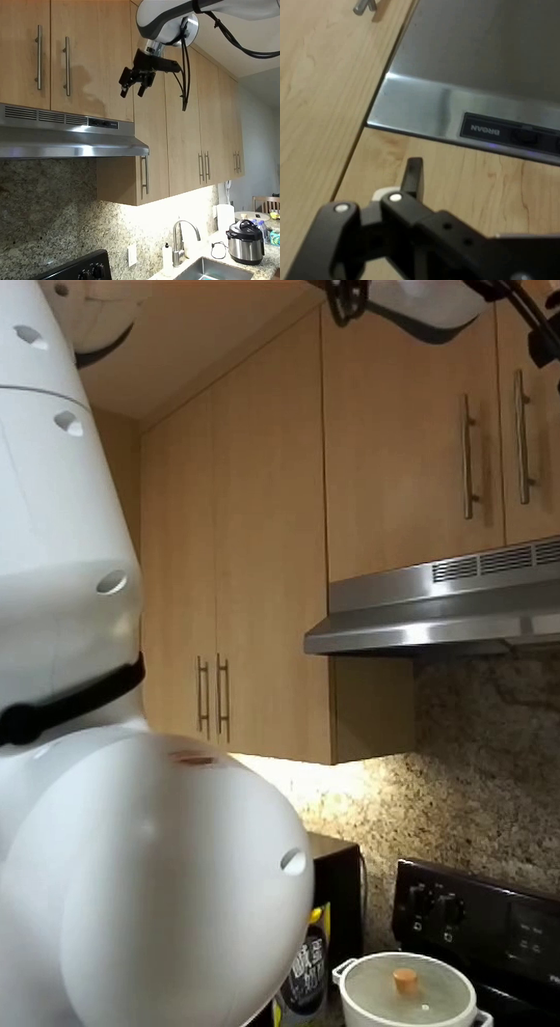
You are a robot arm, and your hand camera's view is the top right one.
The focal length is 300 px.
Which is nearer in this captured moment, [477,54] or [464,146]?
[464,146]

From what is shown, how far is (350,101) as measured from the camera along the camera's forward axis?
343 millimetres

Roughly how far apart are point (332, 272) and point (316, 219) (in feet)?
0.090

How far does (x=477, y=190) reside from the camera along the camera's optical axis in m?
0.282

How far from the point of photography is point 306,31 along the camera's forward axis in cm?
40.0

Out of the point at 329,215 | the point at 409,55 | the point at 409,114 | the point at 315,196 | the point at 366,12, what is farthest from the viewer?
the point at 366,12

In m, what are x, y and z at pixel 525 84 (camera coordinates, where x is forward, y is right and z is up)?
(0.333, 0.119, 0.063)

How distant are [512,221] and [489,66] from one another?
17.9 cm

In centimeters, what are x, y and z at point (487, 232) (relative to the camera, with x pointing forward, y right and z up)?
(26.3, 6.0, -8.2)

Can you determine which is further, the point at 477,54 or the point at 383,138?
the point at 477,54

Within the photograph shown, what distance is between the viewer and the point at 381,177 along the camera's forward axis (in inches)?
11.71

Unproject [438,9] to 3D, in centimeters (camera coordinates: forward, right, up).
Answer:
(39.1, 2.5, 16.9)

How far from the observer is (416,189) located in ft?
0.414

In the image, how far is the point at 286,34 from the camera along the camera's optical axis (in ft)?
1.308

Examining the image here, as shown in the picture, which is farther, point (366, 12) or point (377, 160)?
point (366, 12)

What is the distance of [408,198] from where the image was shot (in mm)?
116

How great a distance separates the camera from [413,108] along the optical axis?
0.331m

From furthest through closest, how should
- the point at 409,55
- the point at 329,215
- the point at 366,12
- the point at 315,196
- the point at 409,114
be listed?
the point at 366,12
the point at 409,55
the point at 409,114
the point at 315,196
the point at 329,215

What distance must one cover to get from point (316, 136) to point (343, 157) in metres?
0.040

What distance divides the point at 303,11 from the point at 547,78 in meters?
0.325

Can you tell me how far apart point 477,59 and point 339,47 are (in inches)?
6.69

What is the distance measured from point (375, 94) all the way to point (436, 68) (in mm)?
76

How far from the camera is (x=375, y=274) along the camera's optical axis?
0.257m
